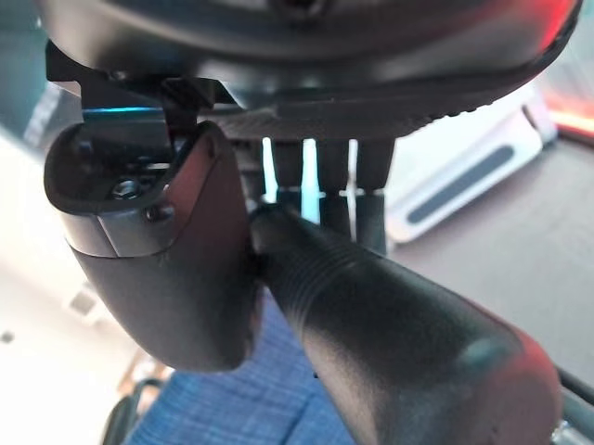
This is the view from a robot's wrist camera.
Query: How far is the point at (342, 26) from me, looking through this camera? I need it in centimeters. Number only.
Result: 4.3
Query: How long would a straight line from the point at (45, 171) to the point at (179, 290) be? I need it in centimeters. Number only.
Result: 3.6
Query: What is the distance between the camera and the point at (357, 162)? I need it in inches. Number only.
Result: 4.7
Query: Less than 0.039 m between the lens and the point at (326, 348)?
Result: no
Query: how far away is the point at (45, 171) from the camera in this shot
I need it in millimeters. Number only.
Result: 55
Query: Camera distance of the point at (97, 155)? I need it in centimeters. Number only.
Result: 6.0
